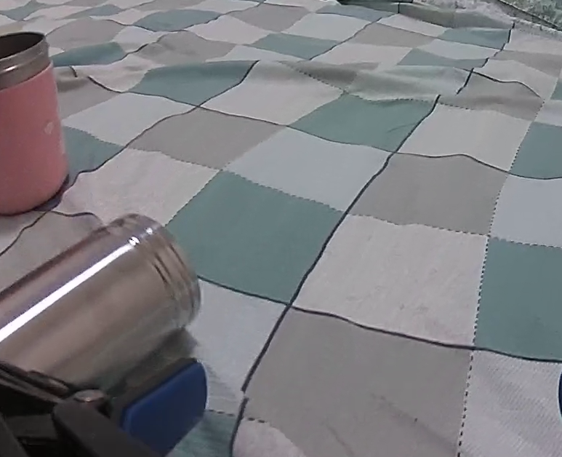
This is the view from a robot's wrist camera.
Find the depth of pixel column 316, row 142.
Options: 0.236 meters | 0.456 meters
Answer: 0.456 meters
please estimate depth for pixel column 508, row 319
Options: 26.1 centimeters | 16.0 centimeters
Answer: 26.1 centimeters
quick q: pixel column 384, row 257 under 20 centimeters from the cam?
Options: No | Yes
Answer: No
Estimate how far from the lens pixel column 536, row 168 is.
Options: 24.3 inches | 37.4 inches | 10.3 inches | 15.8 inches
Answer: 15.8 inches
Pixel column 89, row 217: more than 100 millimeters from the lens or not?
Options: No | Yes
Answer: Yes
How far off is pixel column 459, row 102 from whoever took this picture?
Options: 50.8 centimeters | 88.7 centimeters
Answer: 50.8 centimeters
